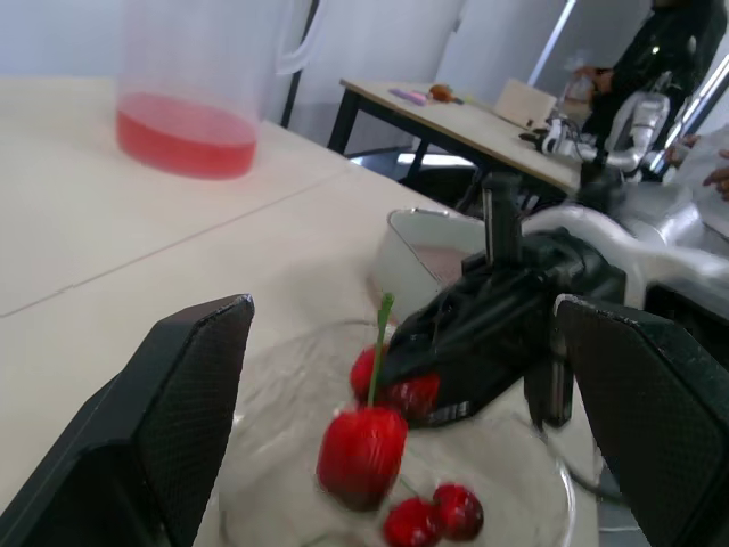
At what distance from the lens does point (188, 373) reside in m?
0.068

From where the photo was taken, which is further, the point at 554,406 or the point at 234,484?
the point at 234,484

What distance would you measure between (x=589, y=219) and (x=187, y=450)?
6.53 inches

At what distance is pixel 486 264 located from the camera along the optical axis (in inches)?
6.46

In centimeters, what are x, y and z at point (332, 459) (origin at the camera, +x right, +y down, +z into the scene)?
(-0.9, 5.2, 12.5)

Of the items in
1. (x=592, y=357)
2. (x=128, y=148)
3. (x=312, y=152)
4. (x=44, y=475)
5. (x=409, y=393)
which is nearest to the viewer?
(x=44, y=475)

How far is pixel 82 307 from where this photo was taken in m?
0.298

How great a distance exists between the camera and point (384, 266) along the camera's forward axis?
403 millimetres

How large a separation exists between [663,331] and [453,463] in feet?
0.813

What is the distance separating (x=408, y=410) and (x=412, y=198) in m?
0.595

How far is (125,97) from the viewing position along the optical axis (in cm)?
47.9

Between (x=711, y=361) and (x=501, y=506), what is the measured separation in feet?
0.832

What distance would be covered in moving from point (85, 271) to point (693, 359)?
36.5 centimetres

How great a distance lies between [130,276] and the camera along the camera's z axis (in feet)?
1.109

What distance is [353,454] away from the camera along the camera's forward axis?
12.2 cm

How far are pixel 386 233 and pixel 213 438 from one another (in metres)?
0.332

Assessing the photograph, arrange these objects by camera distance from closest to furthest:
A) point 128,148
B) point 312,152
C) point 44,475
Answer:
1. point 44,475
2. point 128,148
3. point 312,152

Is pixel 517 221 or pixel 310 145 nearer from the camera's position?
pixel 517 221

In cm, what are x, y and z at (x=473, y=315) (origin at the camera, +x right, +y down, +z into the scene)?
(3.4, 1.3, 14.3)

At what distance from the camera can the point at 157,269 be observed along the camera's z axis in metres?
0.356

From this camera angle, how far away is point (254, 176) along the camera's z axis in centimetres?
57.4

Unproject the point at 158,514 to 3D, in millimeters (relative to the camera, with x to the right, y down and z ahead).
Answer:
(-28, 33, 61)

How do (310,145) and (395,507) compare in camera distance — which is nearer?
(395,507)
